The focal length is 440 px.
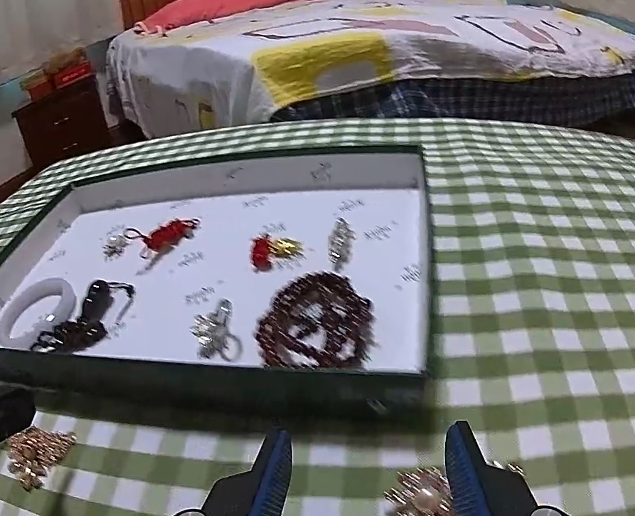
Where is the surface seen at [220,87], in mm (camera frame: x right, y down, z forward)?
(-161, -279, 659)

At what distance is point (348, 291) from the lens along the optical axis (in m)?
0.219

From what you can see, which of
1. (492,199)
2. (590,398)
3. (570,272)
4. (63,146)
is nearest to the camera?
(590,398)

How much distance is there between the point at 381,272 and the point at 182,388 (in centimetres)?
12.8

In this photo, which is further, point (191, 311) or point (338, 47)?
point (338, 47)

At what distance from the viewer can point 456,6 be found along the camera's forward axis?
1.223 m

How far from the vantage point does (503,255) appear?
25.0cm

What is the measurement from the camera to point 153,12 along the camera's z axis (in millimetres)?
2079

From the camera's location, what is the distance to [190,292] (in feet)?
0.852

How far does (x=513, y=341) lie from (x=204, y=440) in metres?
0.154

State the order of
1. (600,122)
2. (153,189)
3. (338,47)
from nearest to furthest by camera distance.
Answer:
(153,189), (338,47), (600,122)

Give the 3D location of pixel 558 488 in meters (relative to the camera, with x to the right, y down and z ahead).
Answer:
(0.092, 0.086, 0.132)

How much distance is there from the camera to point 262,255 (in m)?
0.269

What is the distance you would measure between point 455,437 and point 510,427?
75 mm

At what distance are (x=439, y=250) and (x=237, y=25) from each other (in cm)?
111.0

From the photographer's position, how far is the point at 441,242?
0.271m

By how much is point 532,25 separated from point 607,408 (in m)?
1.132

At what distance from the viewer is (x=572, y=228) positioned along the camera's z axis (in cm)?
26.8

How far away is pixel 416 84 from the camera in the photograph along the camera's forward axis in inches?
26.10

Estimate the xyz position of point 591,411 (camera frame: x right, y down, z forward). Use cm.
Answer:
(12.0, 6.4, 15.6)

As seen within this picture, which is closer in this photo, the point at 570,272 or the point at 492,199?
the point at 570,272

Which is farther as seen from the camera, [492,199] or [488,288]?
[492,199]

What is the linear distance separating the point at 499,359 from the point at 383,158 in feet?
0.594
